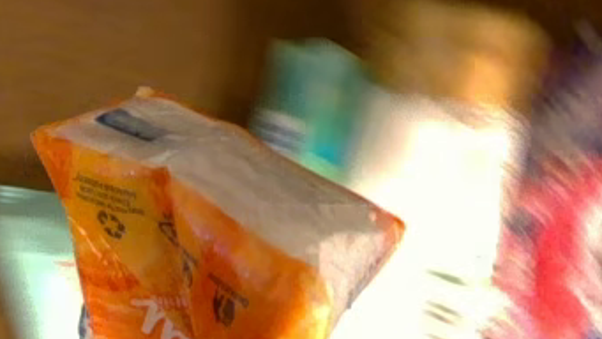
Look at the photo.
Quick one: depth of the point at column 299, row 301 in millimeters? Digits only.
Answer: 72
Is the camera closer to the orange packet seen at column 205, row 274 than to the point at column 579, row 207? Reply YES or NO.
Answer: YES
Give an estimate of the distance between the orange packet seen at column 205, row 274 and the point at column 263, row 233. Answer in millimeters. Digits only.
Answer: 11
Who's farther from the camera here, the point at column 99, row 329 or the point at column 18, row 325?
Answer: point at column 18, row 325
